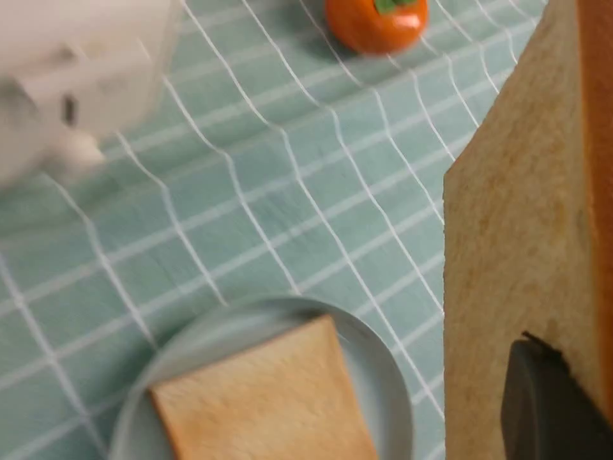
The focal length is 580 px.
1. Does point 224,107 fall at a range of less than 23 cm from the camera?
No.
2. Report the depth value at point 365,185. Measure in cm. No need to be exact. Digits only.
47
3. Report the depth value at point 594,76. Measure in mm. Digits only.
96
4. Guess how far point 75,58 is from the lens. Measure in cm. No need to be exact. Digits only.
26
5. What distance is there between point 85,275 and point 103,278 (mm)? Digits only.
10
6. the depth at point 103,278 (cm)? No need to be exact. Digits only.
36
